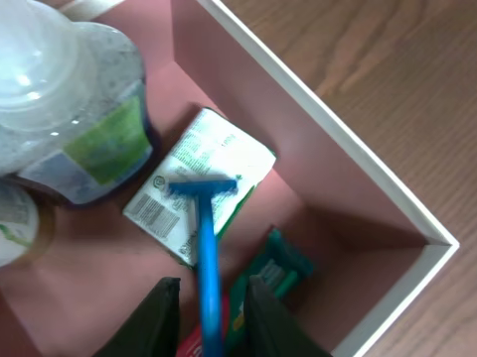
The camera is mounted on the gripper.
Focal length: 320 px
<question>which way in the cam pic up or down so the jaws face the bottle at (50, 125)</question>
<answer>Up</answer>
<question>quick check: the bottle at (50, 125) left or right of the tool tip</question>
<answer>Left</answer>
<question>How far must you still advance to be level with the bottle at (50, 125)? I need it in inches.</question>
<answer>1.7 inches</answer>
